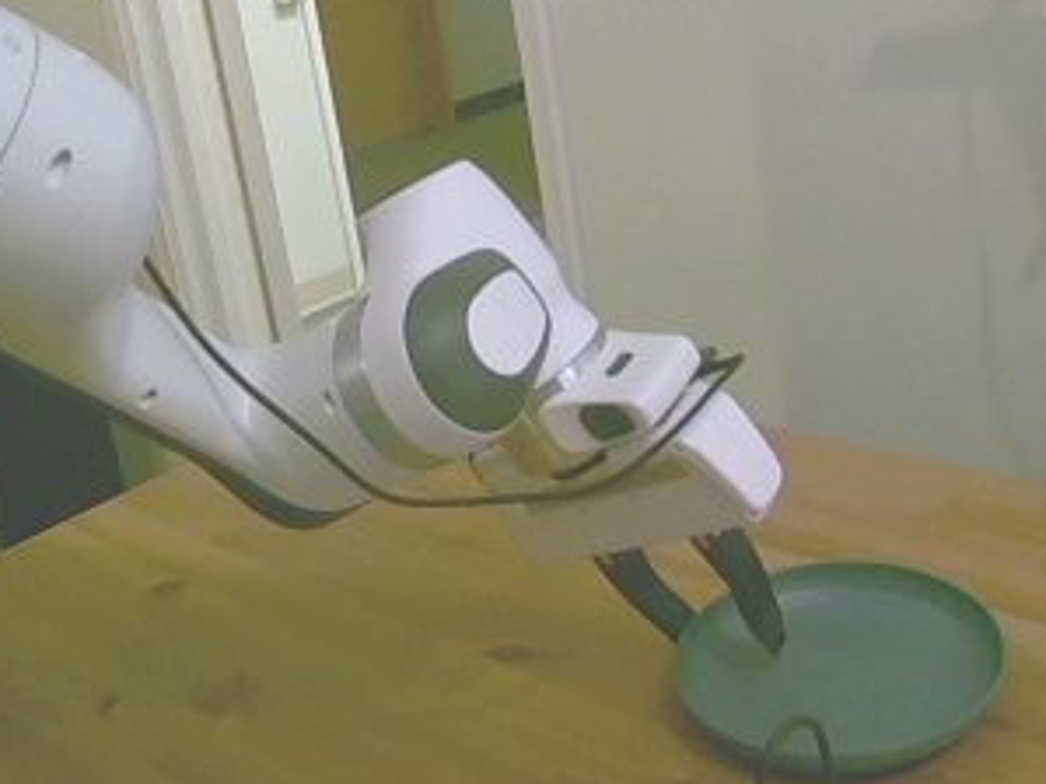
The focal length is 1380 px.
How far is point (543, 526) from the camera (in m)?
0.844
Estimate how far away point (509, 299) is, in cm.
69.9
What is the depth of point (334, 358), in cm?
68.3
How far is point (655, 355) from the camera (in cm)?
75.9
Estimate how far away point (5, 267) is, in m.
0.516
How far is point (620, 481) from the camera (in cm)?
78.8
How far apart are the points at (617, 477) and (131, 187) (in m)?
0.355
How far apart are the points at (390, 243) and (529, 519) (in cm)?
22.7
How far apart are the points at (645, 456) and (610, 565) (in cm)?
11.6
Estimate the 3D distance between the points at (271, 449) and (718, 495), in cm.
23.8
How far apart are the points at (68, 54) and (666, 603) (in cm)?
50.0
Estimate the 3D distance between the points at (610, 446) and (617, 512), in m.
0.064
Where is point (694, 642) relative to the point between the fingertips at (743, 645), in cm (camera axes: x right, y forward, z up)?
-2.9, 1.6, -0.3
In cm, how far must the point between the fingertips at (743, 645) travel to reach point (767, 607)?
5.0
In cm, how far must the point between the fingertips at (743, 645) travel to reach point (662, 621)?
5.1
